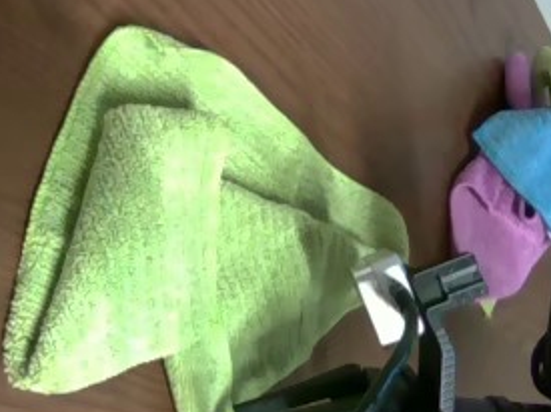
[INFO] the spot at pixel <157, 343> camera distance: 0.288 m
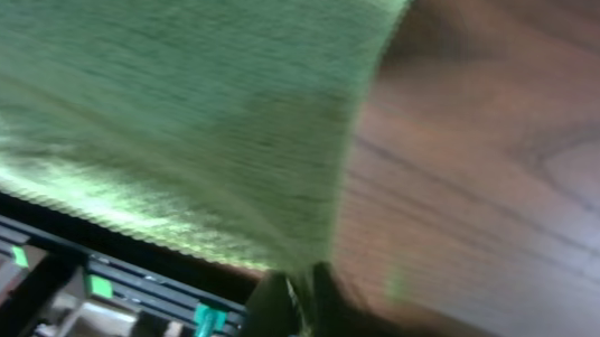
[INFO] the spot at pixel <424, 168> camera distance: 0.179 m
